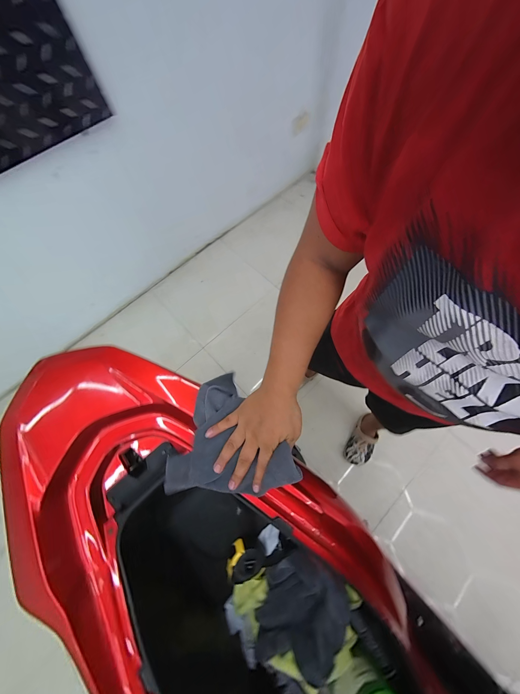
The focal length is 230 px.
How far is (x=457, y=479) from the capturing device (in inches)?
40.75

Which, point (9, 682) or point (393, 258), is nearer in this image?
point (393, 258)

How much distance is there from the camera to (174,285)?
151.4cm

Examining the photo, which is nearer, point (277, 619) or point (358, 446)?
point (277, 619)

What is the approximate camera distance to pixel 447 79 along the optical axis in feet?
0.40

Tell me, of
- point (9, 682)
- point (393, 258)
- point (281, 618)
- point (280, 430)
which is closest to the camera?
point (393, 258)

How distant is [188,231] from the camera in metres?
1.54

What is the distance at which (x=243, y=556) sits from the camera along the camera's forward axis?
497 millimetres

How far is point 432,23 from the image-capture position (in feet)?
0.39

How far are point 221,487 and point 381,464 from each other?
3.131 ft

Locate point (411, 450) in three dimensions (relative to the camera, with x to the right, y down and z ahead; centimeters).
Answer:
(67.7, 46.4, 104.4)

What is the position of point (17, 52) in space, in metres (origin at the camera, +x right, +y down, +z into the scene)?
(-0.624, -0.758, 0.600)

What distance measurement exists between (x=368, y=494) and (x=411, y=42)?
4.207ft

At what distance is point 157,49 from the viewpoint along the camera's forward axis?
23.76 inches

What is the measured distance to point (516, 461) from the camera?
1.301ft

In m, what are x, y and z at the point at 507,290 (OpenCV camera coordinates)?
(0.155, -0.035, 0.146)

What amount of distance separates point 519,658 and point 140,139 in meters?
2.29

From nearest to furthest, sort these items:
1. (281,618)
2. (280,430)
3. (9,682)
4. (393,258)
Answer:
(393,258) < (280,430) < (281,618) < (9,682)

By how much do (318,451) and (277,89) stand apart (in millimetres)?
1823

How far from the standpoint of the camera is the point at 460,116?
0.406ft

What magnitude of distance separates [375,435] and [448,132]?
115.0cm

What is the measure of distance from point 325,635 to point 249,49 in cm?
164.3
